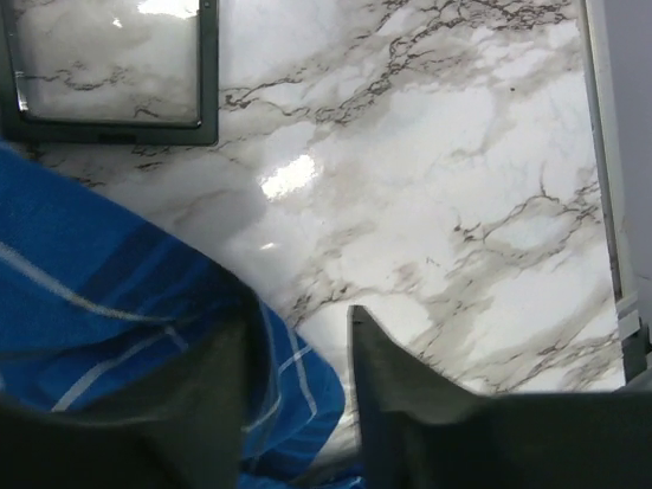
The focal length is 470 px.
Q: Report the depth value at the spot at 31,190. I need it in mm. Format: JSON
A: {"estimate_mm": 140}
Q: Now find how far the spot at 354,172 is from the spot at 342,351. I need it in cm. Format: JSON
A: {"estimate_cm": 9.4}
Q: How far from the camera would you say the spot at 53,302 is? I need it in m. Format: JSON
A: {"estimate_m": 0.150}
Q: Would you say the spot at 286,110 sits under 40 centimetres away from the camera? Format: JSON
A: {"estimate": true}
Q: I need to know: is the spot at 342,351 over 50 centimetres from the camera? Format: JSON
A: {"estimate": false}
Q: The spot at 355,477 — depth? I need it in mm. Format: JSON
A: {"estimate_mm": 265}
